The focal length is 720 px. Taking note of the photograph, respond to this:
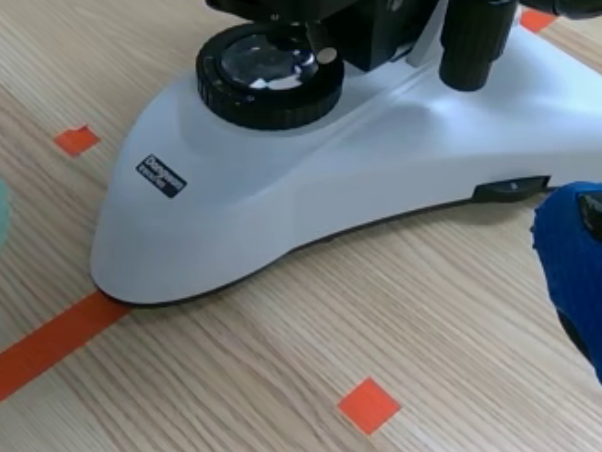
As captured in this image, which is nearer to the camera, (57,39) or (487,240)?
(487,240)

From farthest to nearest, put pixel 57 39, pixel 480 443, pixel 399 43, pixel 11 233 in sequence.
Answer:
pixel 57 39 → pixel 11 233 → pixel 399 43 → pixel 480 443

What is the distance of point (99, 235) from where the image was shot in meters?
0.322

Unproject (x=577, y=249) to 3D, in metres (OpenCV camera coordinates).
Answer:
(0.042, 0.004, 0.107)

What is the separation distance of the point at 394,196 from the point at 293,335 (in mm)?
82

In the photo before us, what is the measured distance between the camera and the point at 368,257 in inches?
14.02

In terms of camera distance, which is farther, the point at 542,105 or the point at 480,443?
the point at 542,105

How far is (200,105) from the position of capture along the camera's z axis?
31.8 cm

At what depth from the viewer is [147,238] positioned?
30.1 centimetres

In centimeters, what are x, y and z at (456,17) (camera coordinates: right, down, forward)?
(6.4, -8.6, 28.9)

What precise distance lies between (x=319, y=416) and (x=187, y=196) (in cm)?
10.6

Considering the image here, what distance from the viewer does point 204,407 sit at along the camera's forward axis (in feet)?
0.989

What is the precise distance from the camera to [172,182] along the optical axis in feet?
0.997

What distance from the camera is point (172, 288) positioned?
312mm

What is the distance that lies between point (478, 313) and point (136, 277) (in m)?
0.158

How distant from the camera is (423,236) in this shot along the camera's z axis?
0.367 meters

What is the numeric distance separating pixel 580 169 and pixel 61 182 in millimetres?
274

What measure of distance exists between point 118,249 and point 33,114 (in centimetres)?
14.7

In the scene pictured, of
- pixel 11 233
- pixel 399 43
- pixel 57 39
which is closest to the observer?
pixel 399 43

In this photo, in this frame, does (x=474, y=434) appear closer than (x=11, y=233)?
Yes

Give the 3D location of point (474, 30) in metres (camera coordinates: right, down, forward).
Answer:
(0.071, -0.080, 0.286)

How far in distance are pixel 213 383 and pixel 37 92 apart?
0.221 meters

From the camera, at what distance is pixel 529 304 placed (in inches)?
13.49
